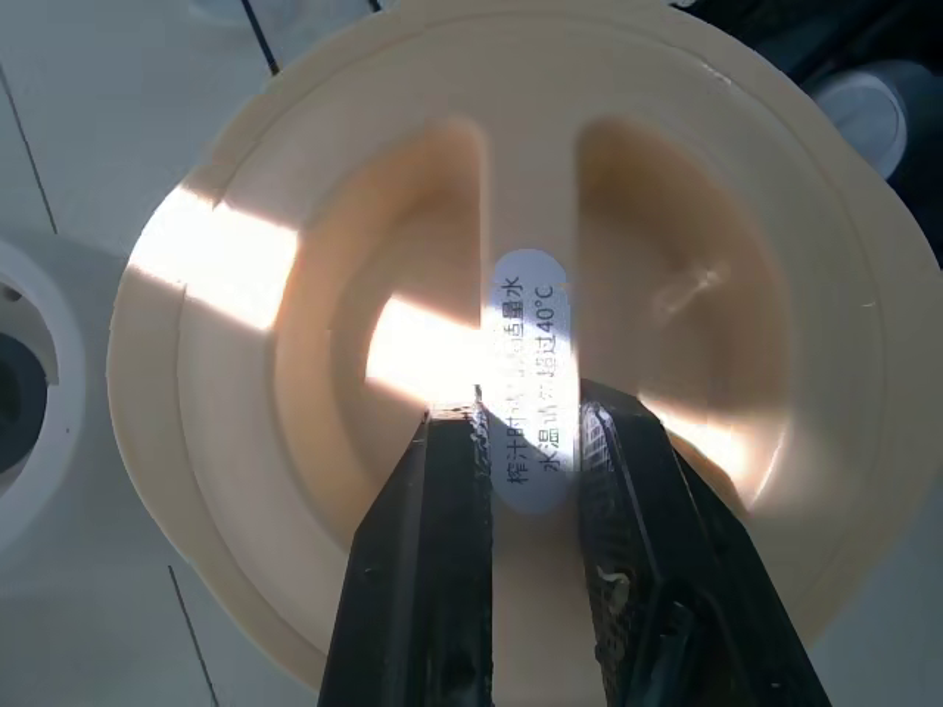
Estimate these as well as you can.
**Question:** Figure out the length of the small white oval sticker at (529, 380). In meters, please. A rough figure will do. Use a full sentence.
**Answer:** The maximum extent of the small white oval sticker at (529, 380) is roughly 0.04m.

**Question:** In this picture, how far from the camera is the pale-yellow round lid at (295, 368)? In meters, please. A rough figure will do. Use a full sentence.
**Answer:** From the viewpoint of this photo, the pale-yellow round lid at (295, 368) is 0.11m away.

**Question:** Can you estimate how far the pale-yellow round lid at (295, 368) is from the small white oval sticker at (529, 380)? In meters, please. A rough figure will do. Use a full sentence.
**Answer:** Between the small white oval sticker at (529, 380) and the pale-yellow round lid at (295, 368), the distance is 0.04m.

